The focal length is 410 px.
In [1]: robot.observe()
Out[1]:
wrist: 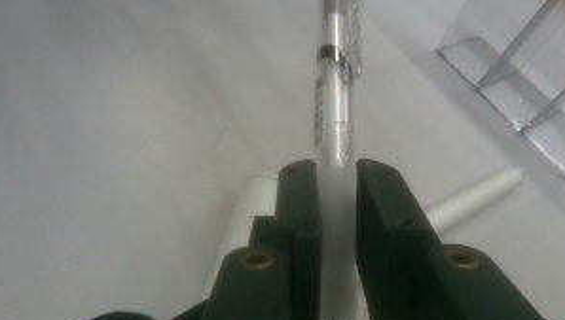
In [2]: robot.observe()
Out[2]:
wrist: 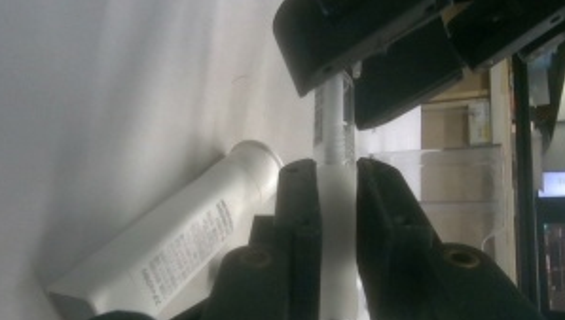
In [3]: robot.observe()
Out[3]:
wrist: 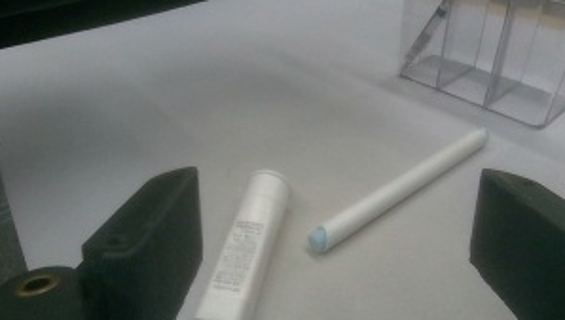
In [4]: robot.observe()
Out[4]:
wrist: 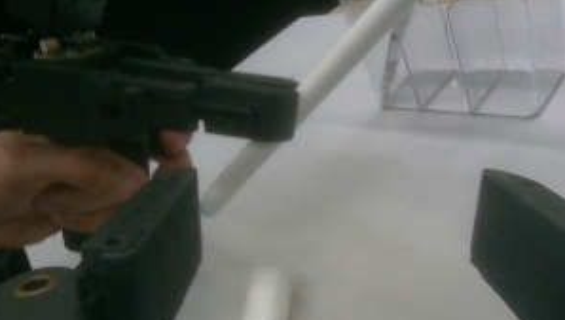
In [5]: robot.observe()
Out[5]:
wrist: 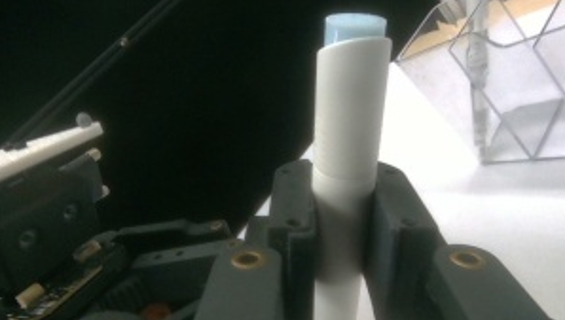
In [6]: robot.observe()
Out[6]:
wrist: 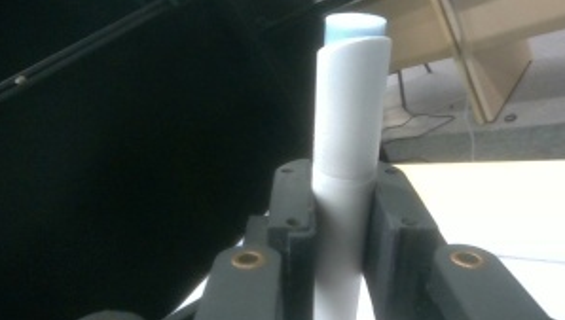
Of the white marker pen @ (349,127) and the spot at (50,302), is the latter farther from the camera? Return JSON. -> {"value": true}
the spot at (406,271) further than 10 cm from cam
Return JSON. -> {"value": false}
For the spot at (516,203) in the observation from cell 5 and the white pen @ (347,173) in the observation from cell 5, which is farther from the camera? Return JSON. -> {"value": "spot at (516,203) in the observation from cell 5"}
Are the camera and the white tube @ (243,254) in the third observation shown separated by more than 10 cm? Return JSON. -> {"value": true}
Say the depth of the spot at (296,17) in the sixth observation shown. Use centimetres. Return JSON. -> {"value_cm": 134.2}
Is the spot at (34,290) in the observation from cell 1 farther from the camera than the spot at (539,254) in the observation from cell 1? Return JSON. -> {"value": false}
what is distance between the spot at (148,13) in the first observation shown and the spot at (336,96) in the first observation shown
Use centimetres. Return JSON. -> {"value_cm": 18.3}
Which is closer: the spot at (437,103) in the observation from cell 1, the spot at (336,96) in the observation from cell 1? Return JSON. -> {"value": "spot at (336,96) in the observation from cell 1"}
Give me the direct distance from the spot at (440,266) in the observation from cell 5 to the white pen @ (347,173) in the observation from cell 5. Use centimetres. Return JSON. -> {"value_cm": 2.6}
